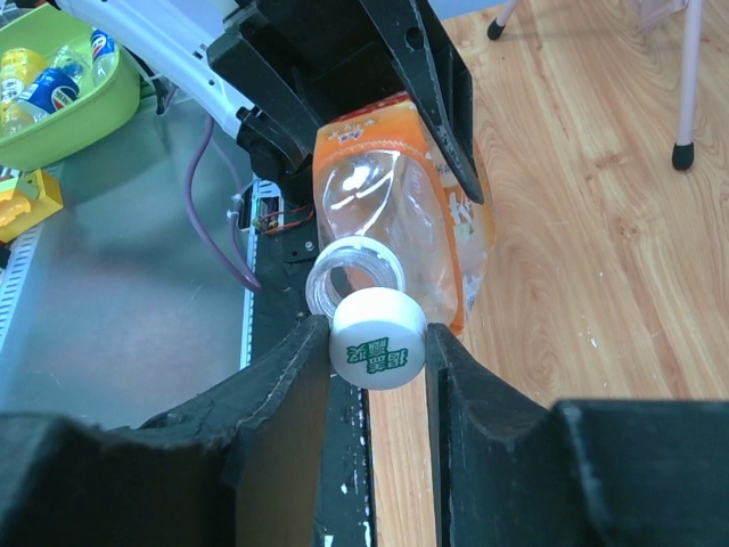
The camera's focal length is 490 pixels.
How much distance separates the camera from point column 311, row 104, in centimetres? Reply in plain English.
Along the camera's viewing axis, point column 311, row 104 is 22.7 cm out.

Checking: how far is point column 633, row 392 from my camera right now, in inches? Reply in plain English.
In this image, the depth of point column 633, row 392 is roughly 15.5 in.

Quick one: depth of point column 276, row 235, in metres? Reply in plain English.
The z-distance from the camera to point column 276, row 235 is 0.588 m.

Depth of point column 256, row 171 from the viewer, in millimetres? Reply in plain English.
The camera sees point column 256, row 171 at a depth of 521 mm.

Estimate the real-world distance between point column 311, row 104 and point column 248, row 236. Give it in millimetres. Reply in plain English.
The 3D distance between point column 311, row 104 and point column 248, row 236 comes to 396 mm.

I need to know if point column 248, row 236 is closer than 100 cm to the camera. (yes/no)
yes

